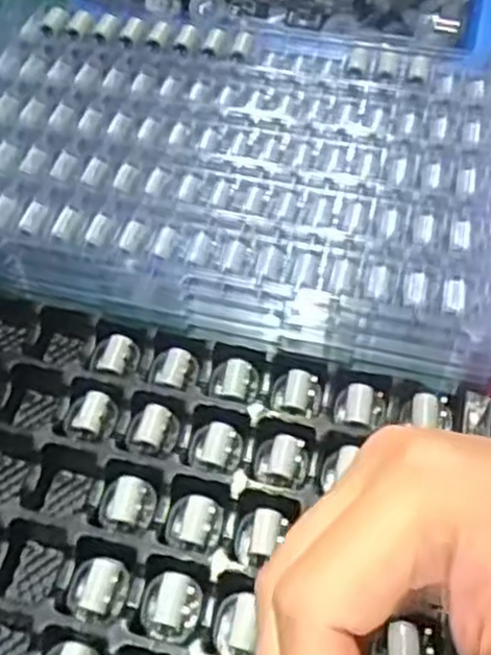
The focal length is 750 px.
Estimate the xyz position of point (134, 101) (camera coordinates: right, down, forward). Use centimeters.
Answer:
(-7.0, -14.2, 46.2)

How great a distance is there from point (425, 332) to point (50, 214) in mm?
217

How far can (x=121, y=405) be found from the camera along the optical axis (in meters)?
0.387

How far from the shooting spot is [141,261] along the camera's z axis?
1.322 feet

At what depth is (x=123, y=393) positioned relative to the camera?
15.21 inches

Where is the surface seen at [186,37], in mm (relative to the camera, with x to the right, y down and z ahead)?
(-41, -200, 502)

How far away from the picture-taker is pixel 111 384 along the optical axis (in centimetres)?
38.7

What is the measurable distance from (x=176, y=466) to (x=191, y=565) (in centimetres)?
4.5

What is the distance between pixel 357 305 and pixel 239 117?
15.6cm

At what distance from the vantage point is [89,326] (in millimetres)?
411

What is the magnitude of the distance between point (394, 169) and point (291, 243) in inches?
3.62

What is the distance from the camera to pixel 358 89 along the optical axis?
47.1 centimetres

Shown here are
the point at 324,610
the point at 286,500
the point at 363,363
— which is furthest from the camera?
the point at 363,363

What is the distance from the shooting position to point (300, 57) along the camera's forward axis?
504 mm

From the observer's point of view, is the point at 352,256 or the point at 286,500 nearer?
the point at 286,500

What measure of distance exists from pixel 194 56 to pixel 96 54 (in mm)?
69

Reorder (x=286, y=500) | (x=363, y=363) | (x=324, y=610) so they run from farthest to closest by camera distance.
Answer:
1. (x=363, y=363)
2. (x=286, y=500)
3. (x=324, y=610)

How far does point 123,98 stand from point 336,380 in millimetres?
227

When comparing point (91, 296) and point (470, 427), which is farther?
point (91, 296)

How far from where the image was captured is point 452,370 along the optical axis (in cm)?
37.7

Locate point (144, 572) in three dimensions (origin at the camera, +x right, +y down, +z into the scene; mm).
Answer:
(-44, 106, 336)

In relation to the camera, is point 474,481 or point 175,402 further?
point 175,402

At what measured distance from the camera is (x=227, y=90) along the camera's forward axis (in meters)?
0.489
